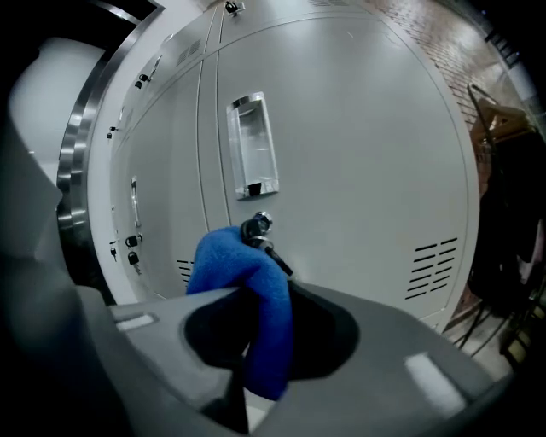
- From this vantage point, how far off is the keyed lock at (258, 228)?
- 110 mm
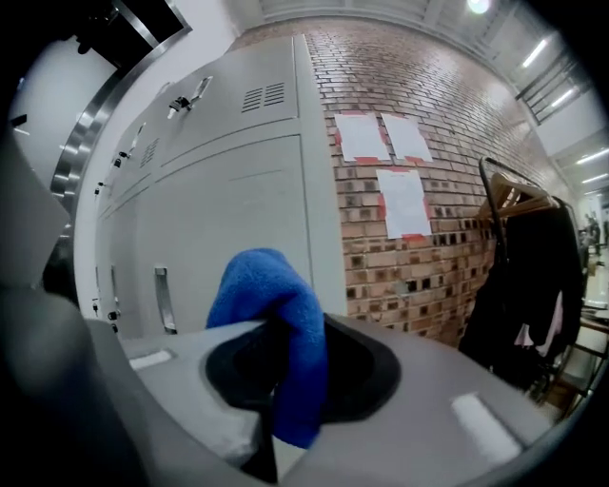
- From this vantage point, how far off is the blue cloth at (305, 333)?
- 85 mm
